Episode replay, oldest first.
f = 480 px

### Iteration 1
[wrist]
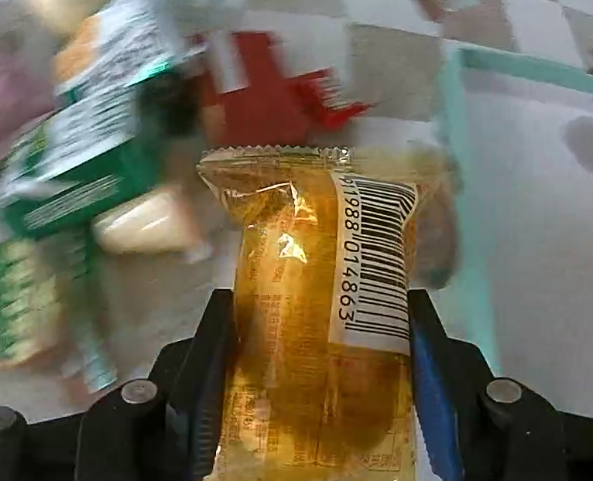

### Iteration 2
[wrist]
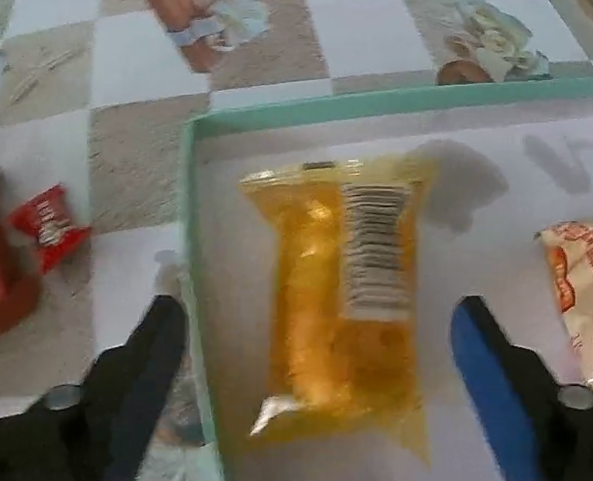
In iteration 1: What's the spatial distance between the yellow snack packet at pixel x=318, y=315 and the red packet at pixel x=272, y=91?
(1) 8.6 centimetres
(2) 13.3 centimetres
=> 2
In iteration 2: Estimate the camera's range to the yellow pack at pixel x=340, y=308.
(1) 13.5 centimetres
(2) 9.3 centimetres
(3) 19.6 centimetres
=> 1
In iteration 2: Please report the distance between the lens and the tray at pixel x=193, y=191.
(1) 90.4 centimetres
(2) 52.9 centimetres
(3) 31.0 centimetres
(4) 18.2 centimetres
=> 4
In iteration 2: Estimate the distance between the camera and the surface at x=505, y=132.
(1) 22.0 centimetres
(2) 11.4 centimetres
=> 1
